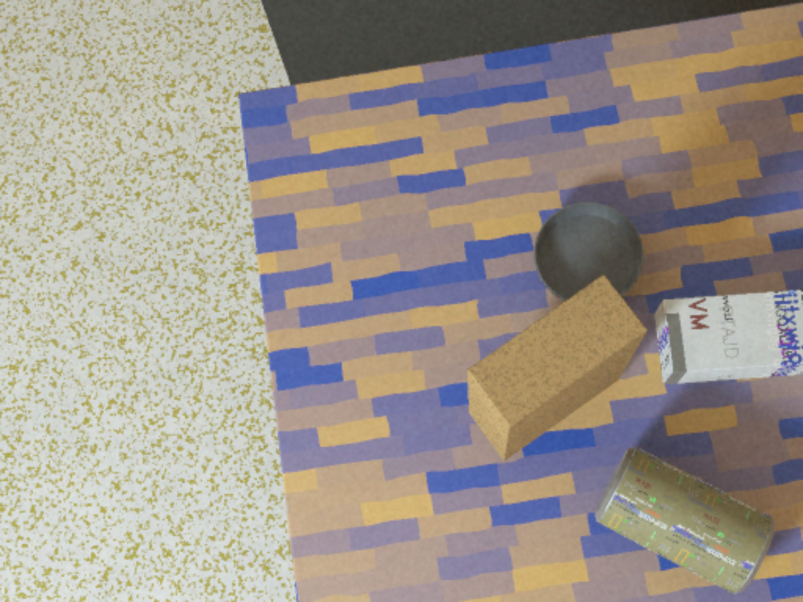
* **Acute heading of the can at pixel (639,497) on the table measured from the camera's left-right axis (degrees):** 28
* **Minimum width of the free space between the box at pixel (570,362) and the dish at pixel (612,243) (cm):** 1.8
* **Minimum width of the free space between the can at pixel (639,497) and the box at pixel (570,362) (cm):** 5.1
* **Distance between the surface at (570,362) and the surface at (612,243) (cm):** 22.6
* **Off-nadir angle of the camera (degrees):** 16
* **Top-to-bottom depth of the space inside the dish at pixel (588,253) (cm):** 1.7
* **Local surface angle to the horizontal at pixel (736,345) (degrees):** 0
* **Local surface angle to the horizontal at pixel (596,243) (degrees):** 0
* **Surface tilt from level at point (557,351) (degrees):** 0
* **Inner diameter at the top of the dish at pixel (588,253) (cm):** 8.8
